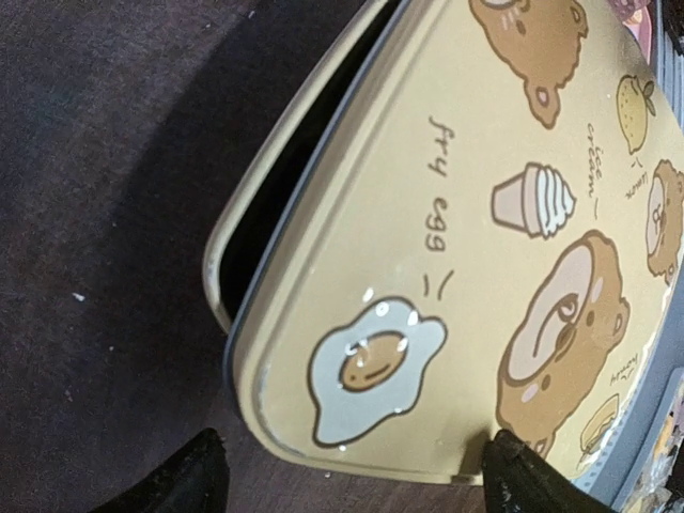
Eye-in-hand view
the spot at pixel (418, 126) depth from viewpoint (cm): 6.8
closest to lens, the spot at pixel (561, 308) or the spot at pixel (348, 160): spot at pixel (348, 160)
true distance the spot at pixel (418, 126) to the spot at pixel (348, 160) (cm): 1.7
the spot at pixel (627, 191) to the spot at pixel (295, 383) straight line (cm): 13.5
the spot at pixel (295, 383) depth value (cm): 6.3
